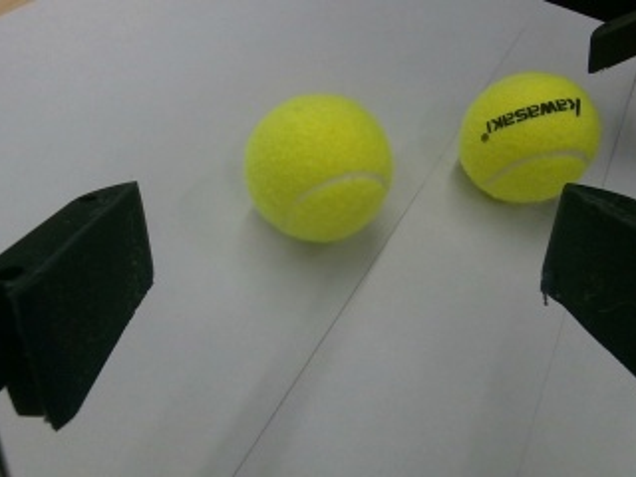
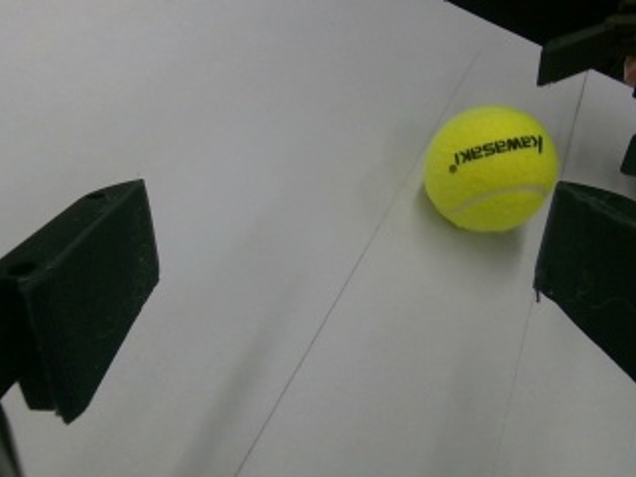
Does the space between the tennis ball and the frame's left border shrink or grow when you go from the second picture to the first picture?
shrink
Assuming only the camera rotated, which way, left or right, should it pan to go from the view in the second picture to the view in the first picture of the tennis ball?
right
